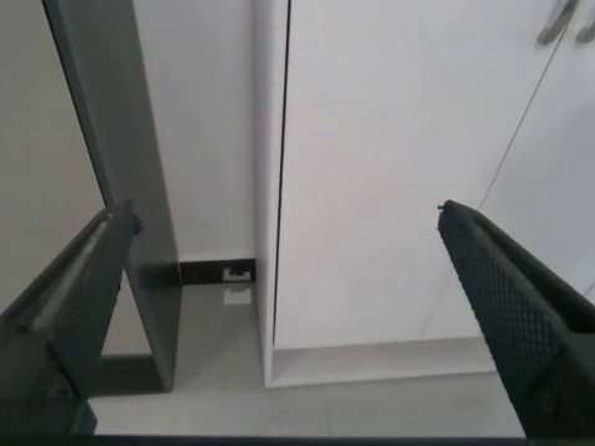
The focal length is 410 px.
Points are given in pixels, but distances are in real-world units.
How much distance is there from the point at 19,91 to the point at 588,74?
512 millimetres

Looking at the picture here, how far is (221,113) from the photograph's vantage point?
63.0 cm

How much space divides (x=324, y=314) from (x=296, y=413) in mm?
206

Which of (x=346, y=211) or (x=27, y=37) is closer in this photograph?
(x=27, y=37)

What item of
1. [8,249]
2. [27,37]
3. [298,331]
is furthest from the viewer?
[298,331]

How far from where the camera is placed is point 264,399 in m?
0.683

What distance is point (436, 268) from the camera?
0.564m

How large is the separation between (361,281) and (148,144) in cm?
36.0

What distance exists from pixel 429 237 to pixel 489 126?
5.98 inches

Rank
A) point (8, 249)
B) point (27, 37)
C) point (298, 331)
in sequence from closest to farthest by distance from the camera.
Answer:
point (27, 37) < point (8, 249) < point (298, 331)

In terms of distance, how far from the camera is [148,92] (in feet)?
1.890

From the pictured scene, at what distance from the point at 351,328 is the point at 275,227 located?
24.5 cm

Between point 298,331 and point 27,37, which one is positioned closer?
point 27,37

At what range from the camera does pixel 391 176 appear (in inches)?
17.71

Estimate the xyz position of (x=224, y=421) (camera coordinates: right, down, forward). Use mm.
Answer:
(-119, 326, 647)

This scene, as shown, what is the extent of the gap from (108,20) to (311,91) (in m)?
0.229

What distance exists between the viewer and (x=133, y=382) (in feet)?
2.119

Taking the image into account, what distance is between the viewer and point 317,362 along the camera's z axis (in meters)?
0.720

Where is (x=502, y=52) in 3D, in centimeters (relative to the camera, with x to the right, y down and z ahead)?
(18.0, -15.0, 37.6)

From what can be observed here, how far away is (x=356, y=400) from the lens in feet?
2.312

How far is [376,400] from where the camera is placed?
0.708m

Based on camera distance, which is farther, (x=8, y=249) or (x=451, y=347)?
(x=451, y=347)

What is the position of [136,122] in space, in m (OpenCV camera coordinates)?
(-0.209, -0.132, 0.510)
